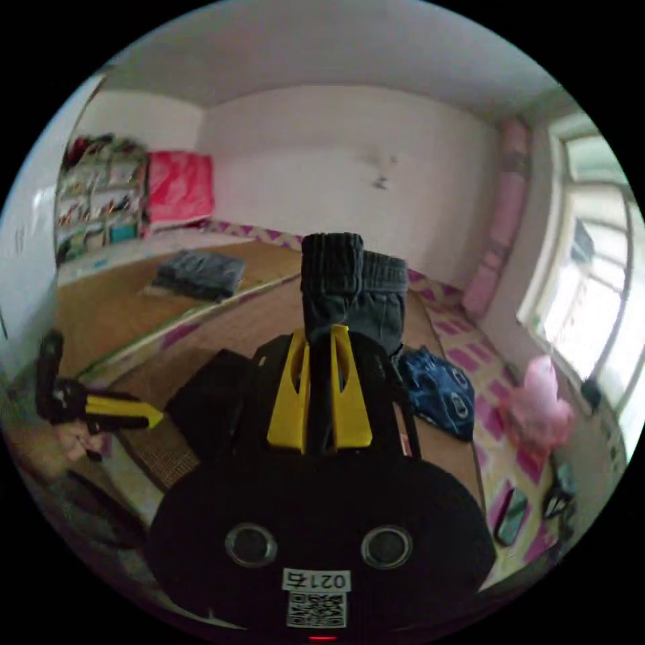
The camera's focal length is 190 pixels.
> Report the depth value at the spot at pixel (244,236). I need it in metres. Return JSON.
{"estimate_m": 2.403}
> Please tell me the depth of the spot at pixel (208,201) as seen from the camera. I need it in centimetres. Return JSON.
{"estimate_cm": 221.3}
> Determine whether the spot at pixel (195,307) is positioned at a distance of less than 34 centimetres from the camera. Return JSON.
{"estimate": false}
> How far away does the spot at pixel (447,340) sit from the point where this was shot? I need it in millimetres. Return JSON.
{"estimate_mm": 1121}
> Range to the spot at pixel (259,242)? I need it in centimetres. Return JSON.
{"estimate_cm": 224.1}
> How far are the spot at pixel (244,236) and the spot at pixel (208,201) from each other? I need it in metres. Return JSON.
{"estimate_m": 0.919}
